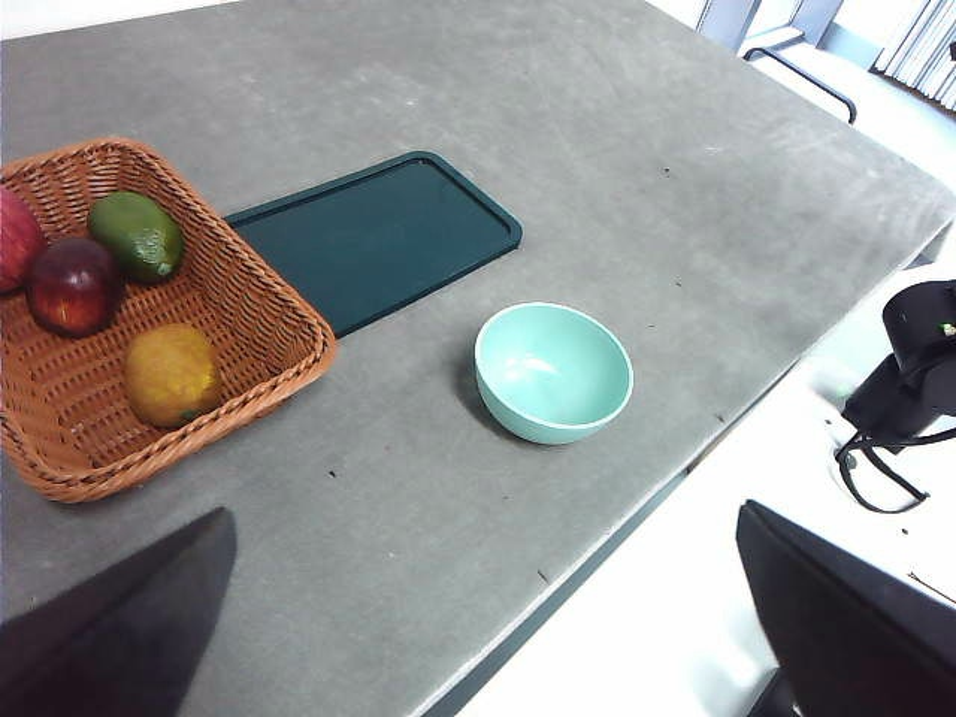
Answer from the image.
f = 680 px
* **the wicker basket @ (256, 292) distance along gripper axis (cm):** 37.1
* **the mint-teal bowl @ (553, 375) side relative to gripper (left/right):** right
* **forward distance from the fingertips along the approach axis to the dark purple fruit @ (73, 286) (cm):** 33.3
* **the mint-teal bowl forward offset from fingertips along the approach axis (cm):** 40.0
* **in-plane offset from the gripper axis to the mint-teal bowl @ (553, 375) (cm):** 5.1 right, then 13.2 down
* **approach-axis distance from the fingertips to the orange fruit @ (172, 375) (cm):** 29.1
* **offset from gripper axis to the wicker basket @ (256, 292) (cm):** 16.9 left, then 5.5 down
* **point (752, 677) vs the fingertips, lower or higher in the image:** lower
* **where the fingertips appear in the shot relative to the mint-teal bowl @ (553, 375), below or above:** below
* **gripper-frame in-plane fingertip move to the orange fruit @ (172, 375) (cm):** 20.0 left, then 8.8 down
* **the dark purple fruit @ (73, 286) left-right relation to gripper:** left
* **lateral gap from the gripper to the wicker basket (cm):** 16.9 left
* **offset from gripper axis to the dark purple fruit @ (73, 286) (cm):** 27.5 left, then 4.2 down
